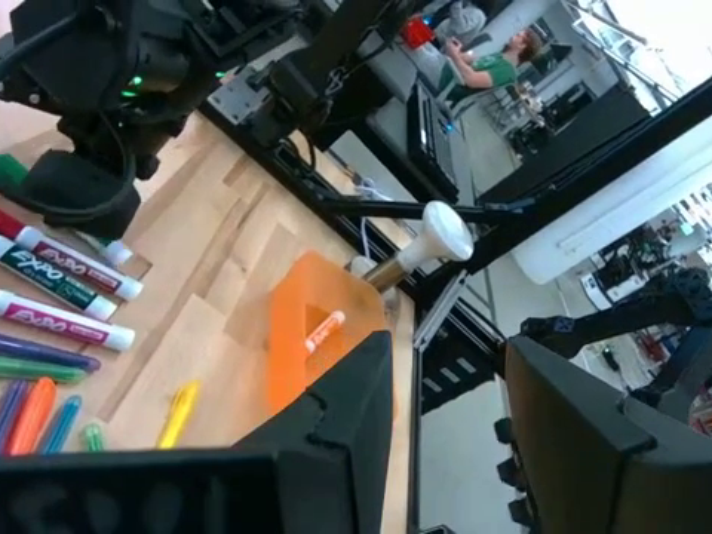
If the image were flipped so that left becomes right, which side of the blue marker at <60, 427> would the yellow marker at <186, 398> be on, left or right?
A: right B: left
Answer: B
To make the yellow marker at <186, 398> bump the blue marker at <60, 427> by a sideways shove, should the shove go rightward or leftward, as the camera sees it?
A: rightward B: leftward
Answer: B
